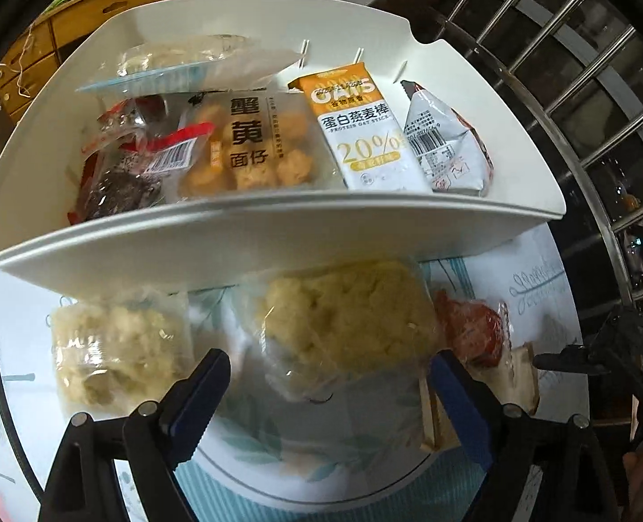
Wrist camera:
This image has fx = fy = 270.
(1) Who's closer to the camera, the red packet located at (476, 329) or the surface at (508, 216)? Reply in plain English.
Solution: Should be the surface at (508, 216).
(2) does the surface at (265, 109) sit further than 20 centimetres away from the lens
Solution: No
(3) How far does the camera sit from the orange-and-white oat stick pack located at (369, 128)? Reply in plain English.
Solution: Roughly 14.0 centimetres.
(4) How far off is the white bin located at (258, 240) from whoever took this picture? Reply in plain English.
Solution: About 8.7 centimetres.
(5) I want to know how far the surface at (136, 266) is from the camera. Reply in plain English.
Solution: Around 8.2 centimetres.
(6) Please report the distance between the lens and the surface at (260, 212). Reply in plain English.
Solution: Its depth is about 6.9 centimetres.
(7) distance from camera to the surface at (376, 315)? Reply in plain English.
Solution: 12.6 centimetres from the camera.
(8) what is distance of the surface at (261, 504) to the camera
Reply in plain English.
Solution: Estimated at 10.2 centimetres.
